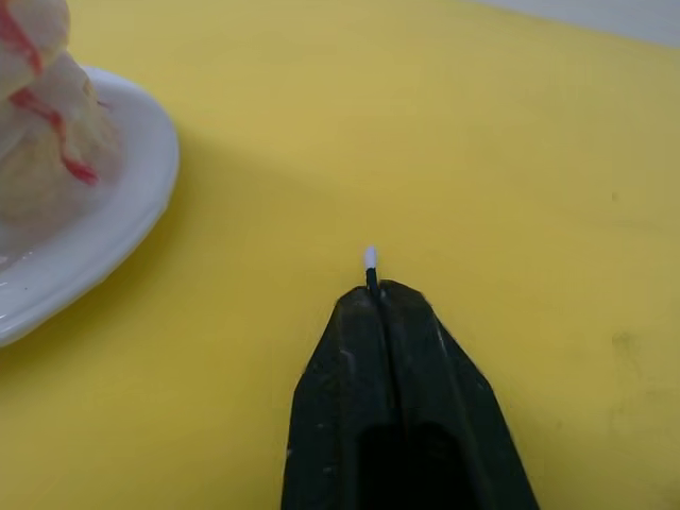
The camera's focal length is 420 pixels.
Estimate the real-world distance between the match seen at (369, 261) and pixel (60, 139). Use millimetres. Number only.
79
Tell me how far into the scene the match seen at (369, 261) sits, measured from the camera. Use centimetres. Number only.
11.4
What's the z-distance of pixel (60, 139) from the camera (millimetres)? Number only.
92
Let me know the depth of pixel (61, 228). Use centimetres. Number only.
9.4
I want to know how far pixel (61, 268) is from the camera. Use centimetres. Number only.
9.2
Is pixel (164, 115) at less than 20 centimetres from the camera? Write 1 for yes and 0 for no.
1
